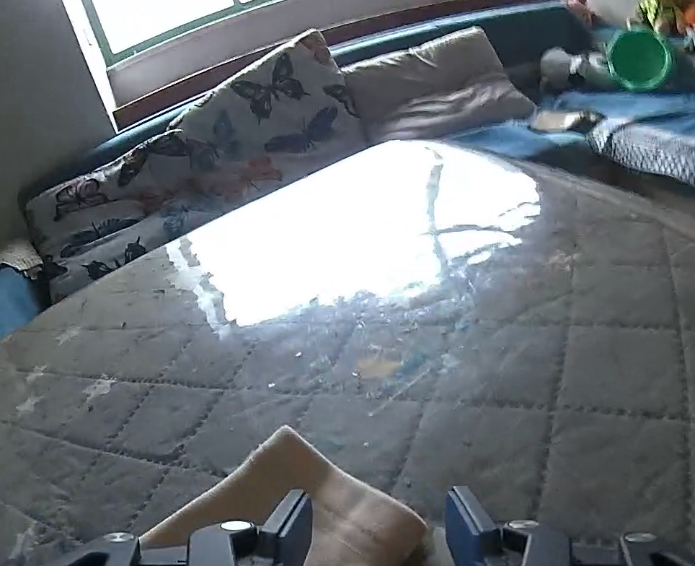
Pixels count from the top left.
[INFO] the point at 693,128 distance to camera: 1.23m.
[INFO] camera-to-point at 201,50 distance: 2.28m.
[INFO] viewer distance to the point at 322,77: 1.71m.
[INFO] the point at 401,131 depth: 1.68m.
[INFO] the point at 288,116 distance from viewpoint: 1.69m.
